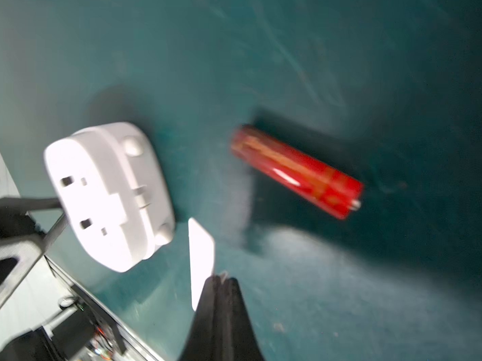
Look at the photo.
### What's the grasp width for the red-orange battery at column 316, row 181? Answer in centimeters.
1.3 centimeters

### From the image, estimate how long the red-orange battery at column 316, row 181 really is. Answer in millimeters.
50 millimeters

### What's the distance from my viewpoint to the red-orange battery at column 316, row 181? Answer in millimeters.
79 millimeters

